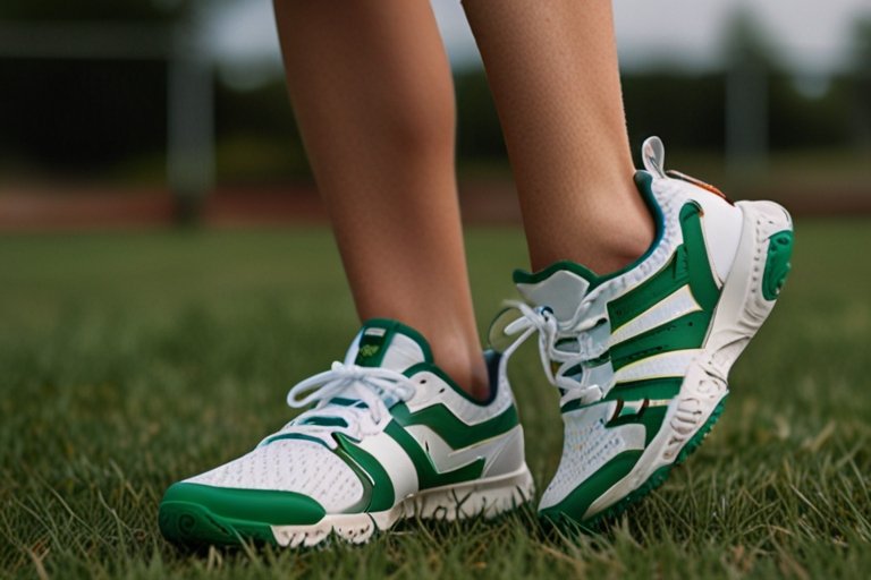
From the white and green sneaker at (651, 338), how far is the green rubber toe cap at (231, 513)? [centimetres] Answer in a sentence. The vector from the white and green sneaker at (651, 338) to the green rubber toe cap at (231, 513) has a length of 29.4 centimetres.
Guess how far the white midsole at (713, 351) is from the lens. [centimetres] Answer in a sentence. The distance from the camera to the white midsole at (713, 351) is 108.4 centimetres.
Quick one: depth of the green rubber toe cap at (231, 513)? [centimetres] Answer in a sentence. Seen from the camera, the green rubber toe cap at (231, 513) lies at a depth of 102.8 centimetres.
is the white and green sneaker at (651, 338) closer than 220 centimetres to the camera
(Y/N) Y.
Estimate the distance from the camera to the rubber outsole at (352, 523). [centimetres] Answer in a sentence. The rubber outsole at (352, 523) appears at a camera distance of 107.1 centimetres.
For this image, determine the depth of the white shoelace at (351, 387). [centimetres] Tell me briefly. The white shoelace at (351, 387) sits 115.0 centimetres from the camera.
